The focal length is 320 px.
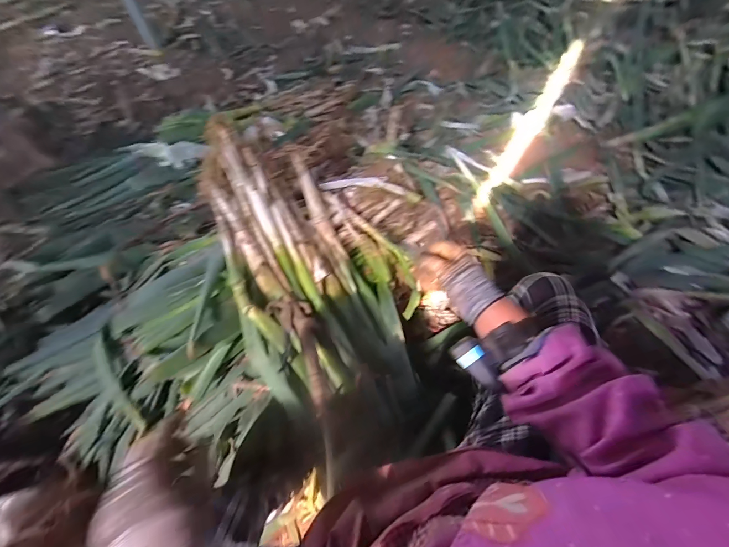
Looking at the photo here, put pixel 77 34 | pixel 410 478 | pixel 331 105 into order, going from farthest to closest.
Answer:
pixel 77 34 > pixel 331 105 > pixel 410 478

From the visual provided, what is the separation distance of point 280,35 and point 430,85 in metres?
0.91

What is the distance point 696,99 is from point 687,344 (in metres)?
1.04

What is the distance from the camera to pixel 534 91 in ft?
4.39

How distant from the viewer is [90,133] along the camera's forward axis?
1.32 metres

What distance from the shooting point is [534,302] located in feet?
1.52

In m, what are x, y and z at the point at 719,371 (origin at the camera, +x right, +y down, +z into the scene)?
(0.878, 0.242, 0.800)

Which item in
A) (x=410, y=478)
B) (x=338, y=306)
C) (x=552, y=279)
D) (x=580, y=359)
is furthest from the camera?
(x=338, y=306)

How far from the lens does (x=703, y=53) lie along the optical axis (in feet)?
3.90

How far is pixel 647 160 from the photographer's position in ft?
3.79

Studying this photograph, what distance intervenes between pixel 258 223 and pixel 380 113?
2.653ft

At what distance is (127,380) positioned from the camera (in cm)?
64.4

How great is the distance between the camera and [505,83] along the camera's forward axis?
1.44 metres

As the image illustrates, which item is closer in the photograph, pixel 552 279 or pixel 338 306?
pixel 552 279

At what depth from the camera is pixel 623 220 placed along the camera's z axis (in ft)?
3.31

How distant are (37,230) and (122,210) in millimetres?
252

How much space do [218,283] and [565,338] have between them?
63.8cm

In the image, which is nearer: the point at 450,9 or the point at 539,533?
the point at 539,533

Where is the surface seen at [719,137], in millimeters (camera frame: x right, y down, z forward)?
(1175, -450, 1073)

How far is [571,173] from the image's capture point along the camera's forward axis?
1.14 metres

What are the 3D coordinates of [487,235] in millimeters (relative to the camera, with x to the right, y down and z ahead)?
(391, -120, 1029)

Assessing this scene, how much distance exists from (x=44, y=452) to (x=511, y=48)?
2.16m

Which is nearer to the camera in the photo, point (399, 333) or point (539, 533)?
point (539, 533)
